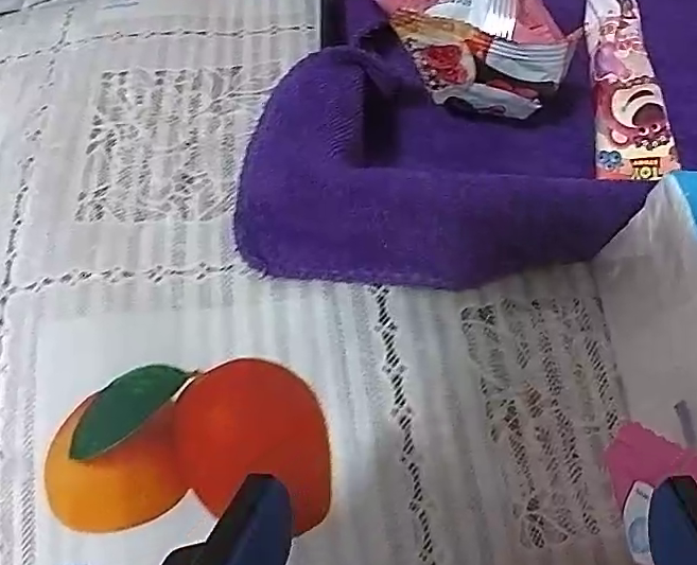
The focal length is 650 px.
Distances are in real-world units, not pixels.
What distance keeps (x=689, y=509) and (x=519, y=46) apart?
0.492ft

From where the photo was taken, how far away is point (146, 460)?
16.8 cm

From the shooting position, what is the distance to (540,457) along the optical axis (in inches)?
6.81

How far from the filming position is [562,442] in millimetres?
175

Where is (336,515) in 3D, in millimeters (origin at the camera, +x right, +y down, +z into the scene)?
(-4, 61, 163)

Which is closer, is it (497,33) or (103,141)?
(497,33)

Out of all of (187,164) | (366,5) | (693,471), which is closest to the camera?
(693,471)

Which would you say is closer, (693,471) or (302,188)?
(693,471)

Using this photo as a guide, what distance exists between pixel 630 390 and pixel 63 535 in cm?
16.8

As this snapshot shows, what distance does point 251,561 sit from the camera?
95 mm

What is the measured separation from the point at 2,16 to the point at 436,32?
0.22 metres

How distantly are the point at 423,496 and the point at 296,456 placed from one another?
36mm

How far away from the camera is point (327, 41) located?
0.685 ft

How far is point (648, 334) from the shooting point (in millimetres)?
169

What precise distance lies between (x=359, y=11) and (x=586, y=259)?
0.430 feet

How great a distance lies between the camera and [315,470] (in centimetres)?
16.9

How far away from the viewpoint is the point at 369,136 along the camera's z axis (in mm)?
204

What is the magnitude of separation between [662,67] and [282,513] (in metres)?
0.26

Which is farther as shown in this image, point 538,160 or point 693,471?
point 538,160

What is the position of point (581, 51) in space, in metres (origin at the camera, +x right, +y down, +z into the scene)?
(0.100, -0.105, 0.264)

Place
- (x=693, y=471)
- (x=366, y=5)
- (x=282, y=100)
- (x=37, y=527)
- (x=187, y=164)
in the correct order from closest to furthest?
1. (x=693, y=471)
2. (x=37, y=527)
3. (x=282, y=100)
4. (x=187, y=164)
5. (x=366, y=5)

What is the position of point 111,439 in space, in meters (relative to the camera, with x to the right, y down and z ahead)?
(-0.067, 0.042, 0.171)

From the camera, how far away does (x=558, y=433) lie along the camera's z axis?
177 mm
